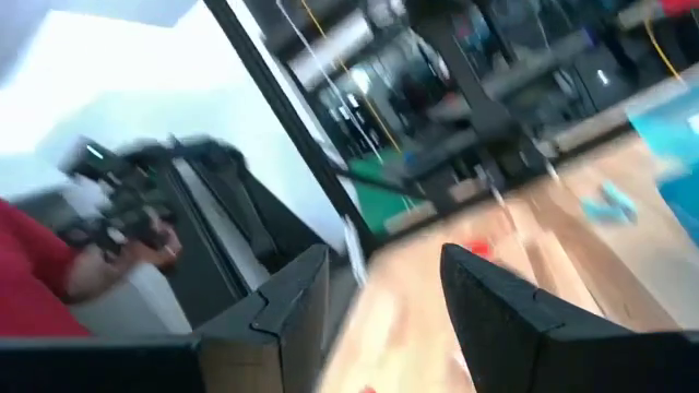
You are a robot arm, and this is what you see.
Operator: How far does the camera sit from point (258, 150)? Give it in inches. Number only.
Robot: 123.1
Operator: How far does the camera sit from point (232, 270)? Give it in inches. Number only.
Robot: 91.5
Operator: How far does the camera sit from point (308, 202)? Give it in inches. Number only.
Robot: 129.3
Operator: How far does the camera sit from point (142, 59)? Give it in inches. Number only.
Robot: 104.1
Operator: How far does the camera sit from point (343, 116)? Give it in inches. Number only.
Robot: 143.2
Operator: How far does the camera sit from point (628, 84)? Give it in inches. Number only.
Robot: 111.7
